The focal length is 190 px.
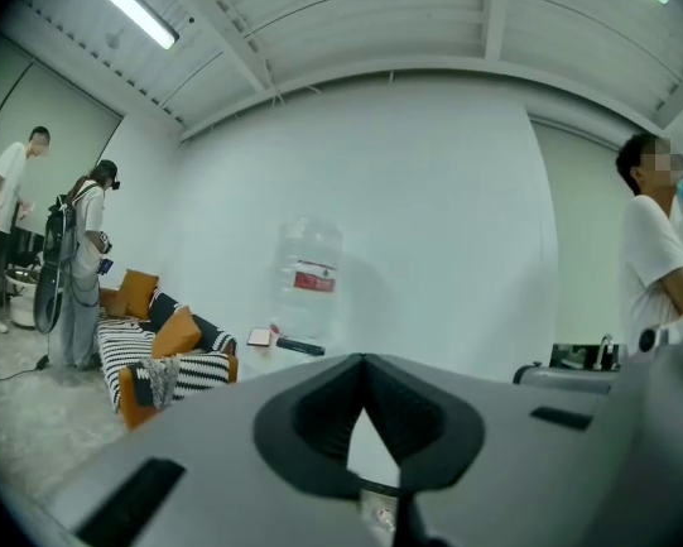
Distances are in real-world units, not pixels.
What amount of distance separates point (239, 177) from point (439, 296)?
5.623ft

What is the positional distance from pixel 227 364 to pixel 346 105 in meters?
1.910

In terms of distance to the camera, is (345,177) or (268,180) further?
(268,180)

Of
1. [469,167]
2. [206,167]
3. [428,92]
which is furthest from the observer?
[206,167]

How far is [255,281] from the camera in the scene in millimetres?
1146

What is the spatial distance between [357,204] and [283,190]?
1.832 feet

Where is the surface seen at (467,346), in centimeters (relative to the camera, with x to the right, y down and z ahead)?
(51.8, 31.6, 66.9)

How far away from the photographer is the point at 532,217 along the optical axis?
2.014 feet

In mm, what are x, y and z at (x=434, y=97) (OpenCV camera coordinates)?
(587, -1165, 871)

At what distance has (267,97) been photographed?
54.22 inches

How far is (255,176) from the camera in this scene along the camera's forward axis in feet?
4.374

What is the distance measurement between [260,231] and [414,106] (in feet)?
4.276

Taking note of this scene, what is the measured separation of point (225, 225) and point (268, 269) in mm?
636

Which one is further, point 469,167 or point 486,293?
point 469,167

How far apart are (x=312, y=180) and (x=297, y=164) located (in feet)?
0.712

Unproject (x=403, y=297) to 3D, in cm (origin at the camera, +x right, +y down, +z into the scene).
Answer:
(26.9, 10.8, 80.1)

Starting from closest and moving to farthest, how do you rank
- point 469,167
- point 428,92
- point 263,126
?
point 469,167 < point 428,92 < point 263,126

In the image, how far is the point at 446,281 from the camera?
2.431 feet

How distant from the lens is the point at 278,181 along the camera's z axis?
3.999 ft

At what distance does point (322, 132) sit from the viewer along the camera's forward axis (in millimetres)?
1155

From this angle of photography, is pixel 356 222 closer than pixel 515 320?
No

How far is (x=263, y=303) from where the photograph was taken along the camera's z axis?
1099mm

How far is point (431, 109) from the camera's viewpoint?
2.853 ft
